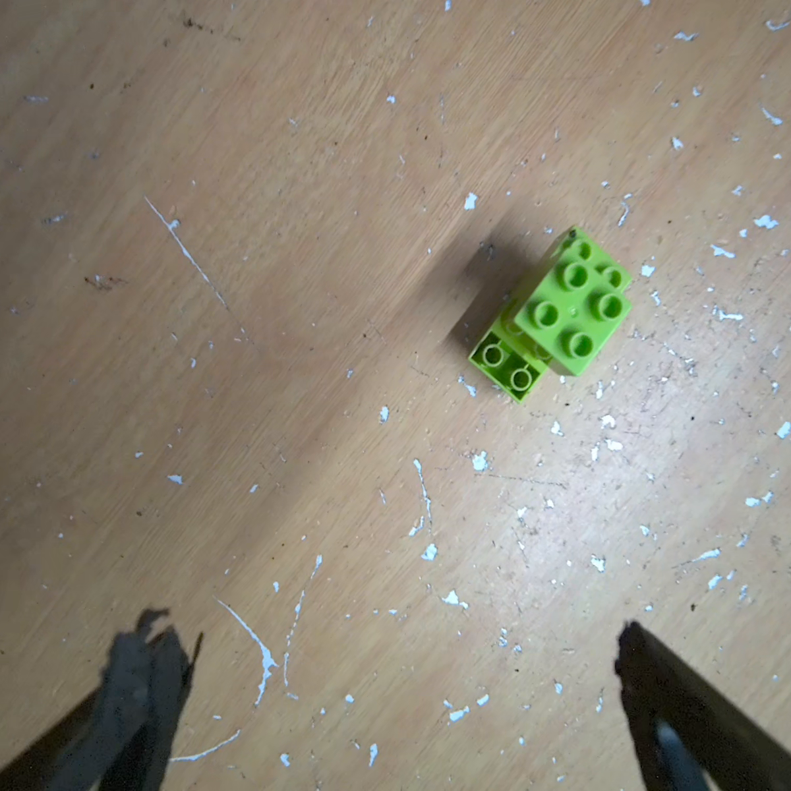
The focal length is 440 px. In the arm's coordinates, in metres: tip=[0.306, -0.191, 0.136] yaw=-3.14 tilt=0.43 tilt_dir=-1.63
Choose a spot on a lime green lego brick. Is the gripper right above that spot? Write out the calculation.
Lime green lego brick: pixel (573, 308)
Spot straight below the gripper: (386, 499)
Offset right in the picture ≈ 0.067 m
Offset up in the picture ≈ 0.080 m
Picture right, in the arm's axes = (cos(yaw), sin(yaw)) = (cos(-3.14), sin(-3.14)) = (-1.000, -0.002)
Picture up, in the arm's axes = (-sin(yaw), cos(yaw)) = (0.002, -1.000)
Move = offset right × picture right + offset up × picture up = 0.067 × (-1.000, -0.002) + 0.080 × (0.002, -1.000) = (-0.067, -0.080) m
Target = tip + move = (0.306, -0.191) + (-0.067, -0.080) = (0.239, -0.271) m
Distance to move = √((-0.067)² + (-0.080)²) = 0.104 m
Lined up (within 0.02 m)? 0.104 ≥ 0.02, so no
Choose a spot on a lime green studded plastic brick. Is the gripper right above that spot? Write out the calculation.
Lime green studded plastic brick: pixel (507, 355)
Spot straight below the gripper: (386, 499)
Offset right in the picture ≈ 0.056 m
Offset up in the picture ≈ 0.067 m
Picture right, in the arm's axes = (cos(yaw), sin(yaw)) = (cos(-3.14), sin(-3.14)) = (-1.000, -0.002)
Picture up, in the arm's axes = (-sin(yaw), cos(yaw)) = (0.002, -1.000)
Move = offset right × picture right + offset up × picture up = 0.056 × (-1.000, -0.002) + 0.067 × (0.002, -1.000) = (-0.056, -0.067) m
Target = tip + move = (0.306, -0.191) + (-0.056, -0.067) = (0.250, -0.258) m
Distance to move = √((-0.056)² + (-0.067)²) = 0.087 m
Lined up (within 0.02 m)? 0.087 ≥ 0.02, so no
